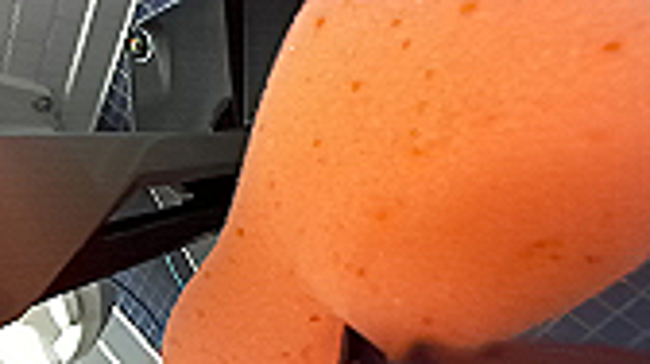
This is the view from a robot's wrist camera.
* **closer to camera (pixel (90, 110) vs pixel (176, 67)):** Pixel (176, 67)
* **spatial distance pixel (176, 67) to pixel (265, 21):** 17cm
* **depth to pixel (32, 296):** 14cm
